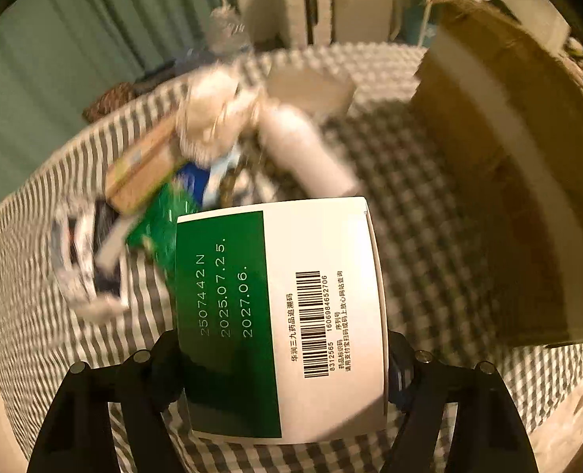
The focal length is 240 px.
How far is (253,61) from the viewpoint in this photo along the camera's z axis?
9.55 inches

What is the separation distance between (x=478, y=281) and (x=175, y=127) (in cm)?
27.1

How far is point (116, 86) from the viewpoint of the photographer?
36.50 inches

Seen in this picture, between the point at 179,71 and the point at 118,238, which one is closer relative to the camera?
the point at 118,238

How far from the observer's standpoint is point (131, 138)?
23.1 cm

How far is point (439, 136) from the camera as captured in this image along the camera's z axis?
18.7 cm

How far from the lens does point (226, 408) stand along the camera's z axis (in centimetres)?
7.0

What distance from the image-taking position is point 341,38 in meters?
1.054

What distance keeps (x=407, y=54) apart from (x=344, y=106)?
0.580 ft

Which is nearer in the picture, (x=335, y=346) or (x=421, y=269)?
(x=335, y=346)

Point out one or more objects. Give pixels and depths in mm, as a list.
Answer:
- flat green-and-white carton (280, 318): 80 mm
- checked cloth (429, 251): 169 mm

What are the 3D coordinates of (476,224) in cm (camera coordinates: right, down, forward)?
(16.0, -1.1, 16.4)

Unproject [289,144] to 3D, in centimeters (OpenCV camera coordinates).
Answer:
(-0.1, -6.3, 15.7)

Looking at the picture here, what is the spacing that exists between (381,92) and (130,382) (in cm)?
30.9

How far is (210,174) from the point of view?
164 mm

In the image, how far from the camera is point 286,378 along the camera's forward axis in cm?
7.3

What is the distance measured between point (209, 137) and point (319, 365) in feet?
0.500

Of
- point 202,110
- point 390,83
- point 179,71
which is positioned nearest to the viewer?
point 202,110
